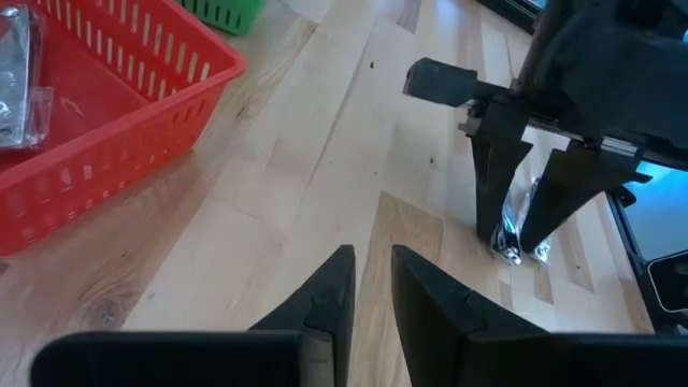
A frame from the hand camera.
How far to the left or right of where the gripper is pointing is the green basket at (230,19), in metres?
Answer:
0.088 metres to the left, roughly.
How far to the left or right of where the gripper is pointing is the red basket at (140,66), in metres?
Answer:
0.113 metres to the left, roughly.
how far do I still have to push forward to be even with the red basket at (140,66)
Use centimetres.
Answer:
About 8.6 centimetres along the axis.
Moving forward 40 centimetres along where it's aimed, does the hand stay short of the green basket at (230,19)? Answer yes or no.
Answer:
No.
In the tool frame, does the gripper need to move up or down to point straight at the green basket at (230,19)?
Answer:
Move the gripper up.
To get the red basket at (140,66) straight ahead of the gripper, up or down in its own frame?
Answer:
Move the gripper up.
